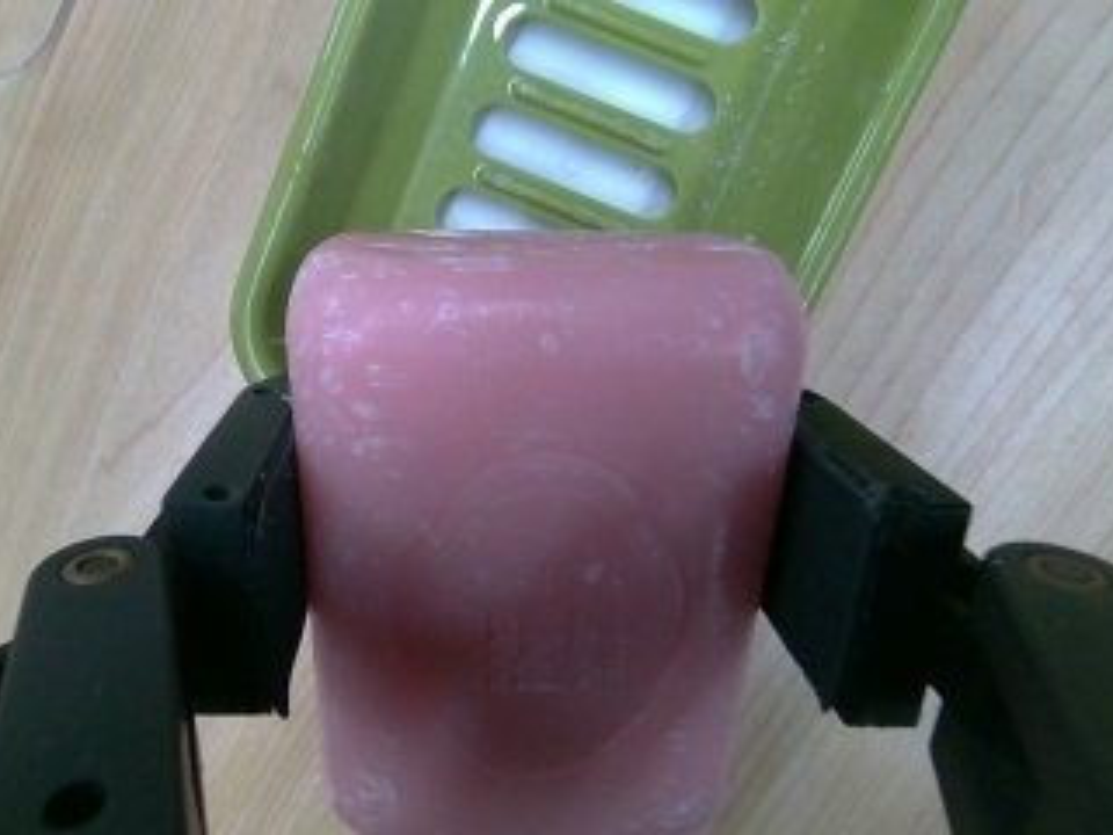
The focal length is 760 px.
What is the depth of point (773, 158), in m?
0.129
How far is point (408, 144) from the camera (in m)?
0.144
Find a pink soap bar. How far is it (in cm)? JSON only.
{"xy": [547, 374], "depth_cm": 7.2}
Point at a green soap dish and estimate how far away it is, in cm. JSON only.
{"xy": [506, 113], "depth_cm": 14.4}
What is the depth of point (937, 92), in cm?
14.6
